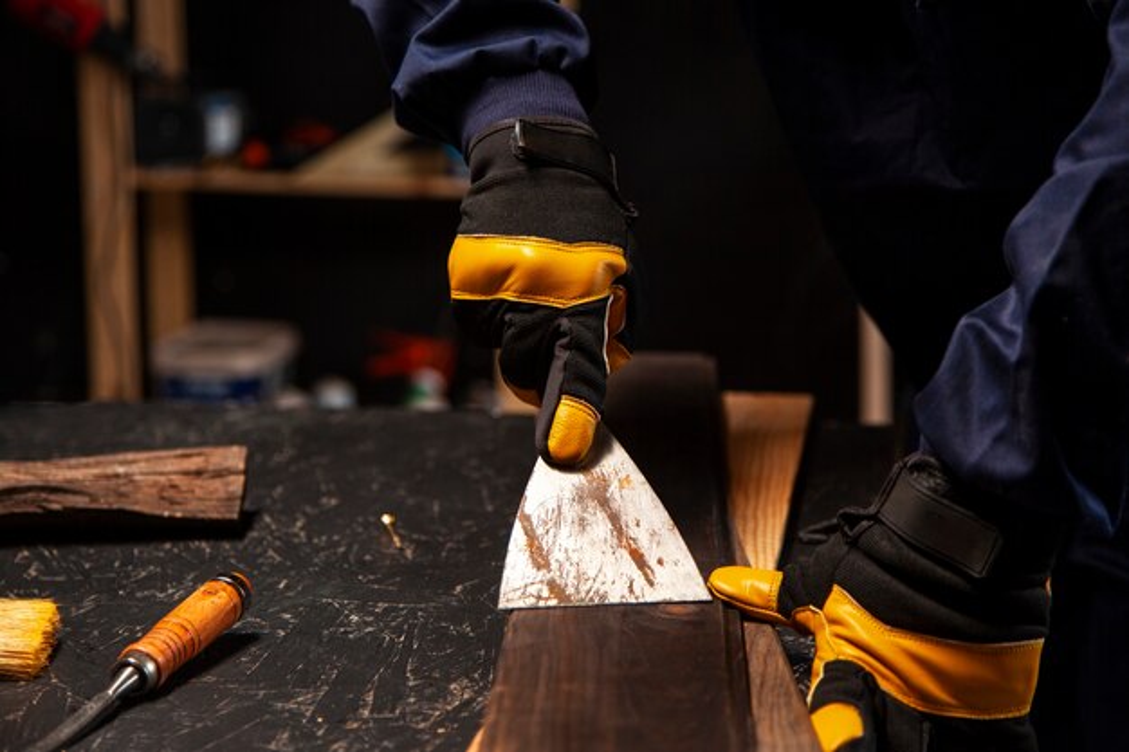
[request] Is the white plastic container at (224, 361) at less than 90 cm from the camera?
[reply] No
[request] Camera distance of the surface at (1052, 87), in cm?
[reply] 121.8 cm
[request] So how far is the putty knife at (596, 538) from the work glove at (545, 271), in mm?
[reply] 154 mm
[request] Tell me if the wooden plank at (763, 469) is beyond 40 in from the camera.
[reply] Yes
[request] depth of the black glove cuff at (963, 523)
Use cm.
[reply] 100.0 cm
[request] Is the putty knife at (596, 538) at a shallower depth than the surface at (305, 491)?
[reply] Yes
